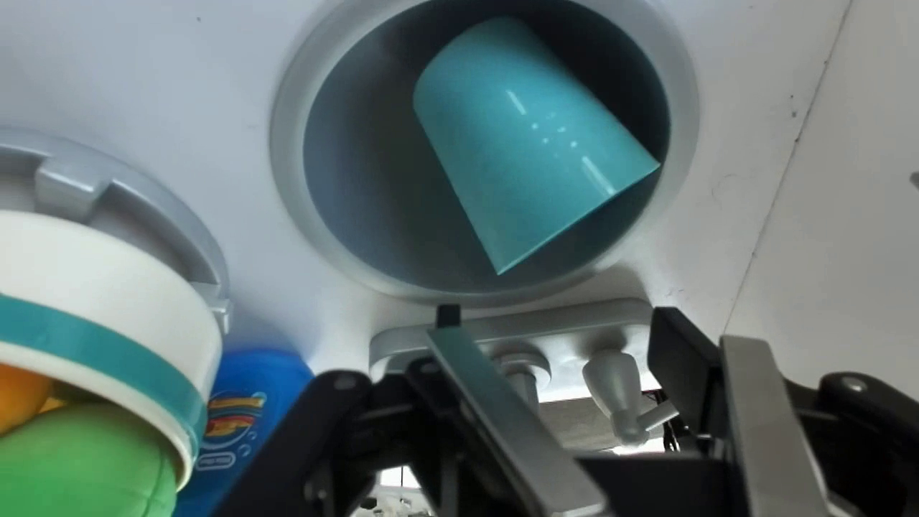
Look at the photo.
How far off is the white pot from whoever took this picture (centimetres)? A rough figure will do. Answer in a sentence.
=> The white pot sits about 17 centimeters away.
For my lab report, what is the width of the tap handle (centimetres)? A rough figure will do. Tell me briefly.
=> Somewhere near 2 centimeters.
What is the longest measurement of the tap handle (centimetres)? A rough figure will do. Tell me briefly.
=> 5 centimeters.
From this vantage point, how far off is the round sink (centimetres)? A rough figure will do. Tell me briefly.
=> About 19 centimeters from the camera.
